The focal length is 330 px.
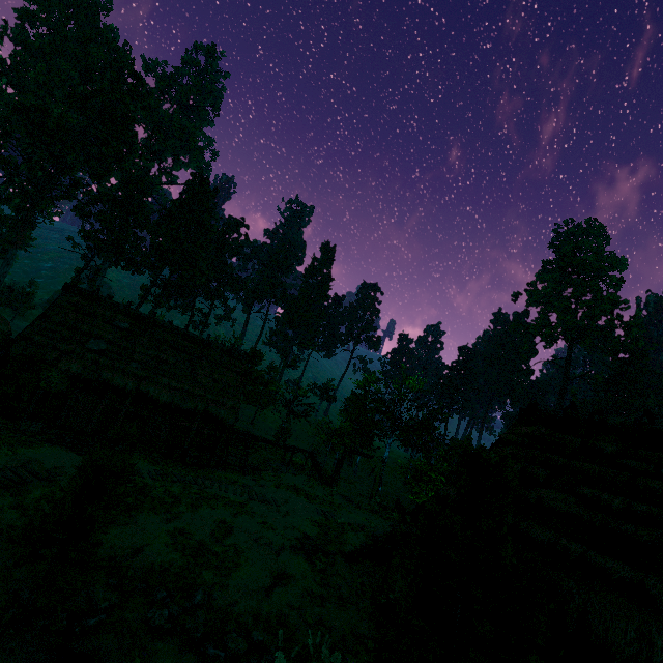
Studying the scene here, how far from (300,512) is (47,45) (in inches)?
2980

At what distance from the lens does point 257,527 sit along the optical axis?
14.0 metres

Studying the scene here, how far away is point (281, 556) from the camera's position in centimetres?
1229

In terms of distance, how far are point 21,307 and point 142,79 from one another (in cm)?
3401

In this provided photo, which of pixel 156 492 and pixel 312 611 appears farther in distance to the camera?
pixel 156 492

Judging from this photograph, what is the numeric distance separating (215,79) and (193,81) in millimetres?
7995

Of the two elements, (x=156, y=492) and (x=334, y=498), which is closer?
(x=156, y=492)

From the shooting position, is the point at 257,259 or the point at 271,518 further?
the point at 257,259

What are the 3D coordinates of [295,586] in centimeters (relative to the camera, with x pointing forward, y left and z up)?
(1084, 117, -835)

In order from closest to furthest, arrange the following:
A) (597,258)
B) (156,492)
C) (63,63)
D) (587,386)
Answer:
(156,492)
(63,63)
(597,258)
(587,386)

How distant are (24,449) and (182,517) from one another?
730 centimetres

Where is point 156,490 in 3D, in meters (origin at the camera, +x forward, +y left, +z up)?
(14.33, 7.54, -6.87)

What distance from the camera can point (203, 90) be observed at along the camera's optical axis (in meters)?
67.4

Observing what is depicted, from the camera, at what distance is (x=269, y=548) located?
12.6 meters

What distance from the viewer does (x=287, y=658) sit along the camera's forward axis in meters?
8.15

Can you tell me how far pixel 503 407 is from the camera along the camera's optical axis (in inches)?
2827

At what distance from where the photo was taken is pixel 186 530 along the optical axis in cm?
1201

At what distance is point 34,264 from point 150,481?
83877mm

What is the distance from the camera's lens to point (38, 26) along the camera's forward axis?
51.4m

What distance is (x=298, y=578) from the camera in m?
11.3

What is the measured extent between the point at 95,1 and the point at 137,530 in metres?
75.6

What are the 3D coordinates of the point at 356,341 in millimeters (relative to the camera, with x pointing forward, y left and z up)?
(65750, -5034, -1952)

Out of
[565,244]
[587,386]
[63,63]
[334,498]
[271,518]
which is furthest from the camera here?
[587,386]
